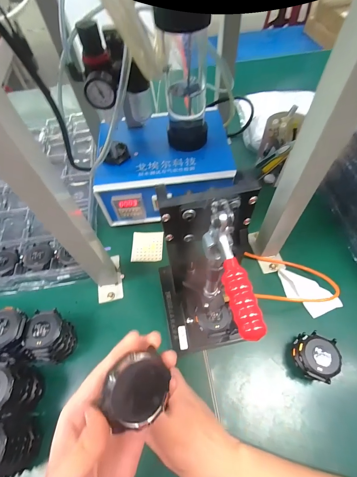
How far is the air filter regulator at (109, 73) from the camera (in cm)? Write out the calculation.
Opposite edges: (115, 29), (128, 128)
True size ≈ 14.7 cm
Apparent size = sqrt((128 - 115)^2 + (128 - 29)^2) = 100 px
Focal length ≈ 250 px
Distance = focal length * true size / apparent size = 250 * 14.7 / 100 = 36.8 cm
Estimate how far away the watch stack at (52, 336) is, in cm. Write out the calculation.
Opposite edges: (23, 337), (76, 337)
True size ≈ 7.5 cm
Apparent size = 76 - 23 = 53 px
Distance = focal length * true size / apparent size = 250 * 7.5 / 53 = 35.4 cm
